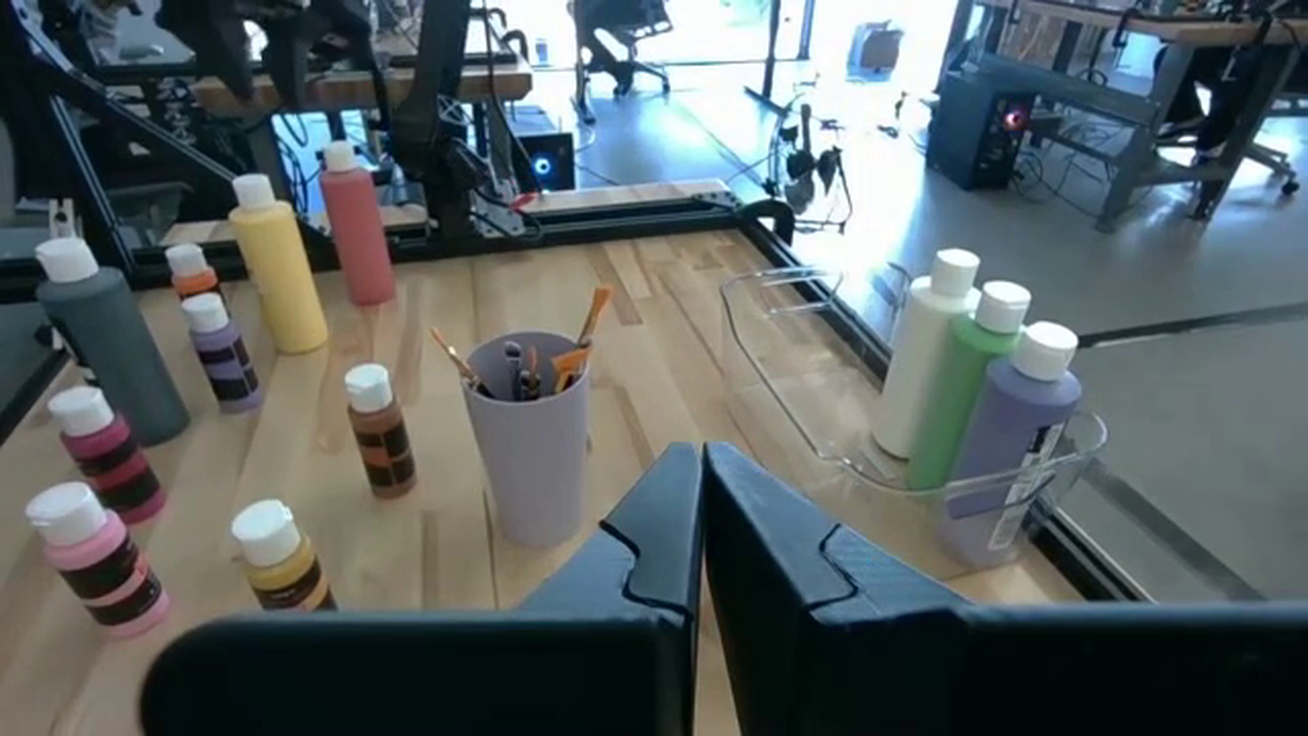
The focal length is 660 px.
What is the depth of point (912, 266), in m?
2.587
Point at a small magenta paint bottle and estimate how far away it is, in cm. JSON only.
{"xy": [92, 553], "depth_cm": 34.8}
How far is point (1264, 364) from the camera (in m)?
2.071
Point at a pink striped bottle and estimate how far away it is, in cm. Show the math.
Location: (348, 182)
Edges: (337, 141), (373, 302)
Size in the image = √((373 - 337)² + (302 - 141)²) = 165 px
Physical size ≈ 16.4 cm
Depth = focal length × physical size / size in the image = 660 × 16.4 / 165 = 65.6 cm
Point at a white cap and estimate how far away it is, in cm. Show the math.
Location: (66, 512)
Edges: (52, 487), (80, 542)
Size in the image = √((80 - 52)² + (542 - 487)²) = 62 px
Physical size ≈ 3.2 cm
Depth = focal length × physical size / size in the image = 660 × 3.2 / 62 = 34.1 cm
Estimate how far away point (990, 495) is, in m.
0.404
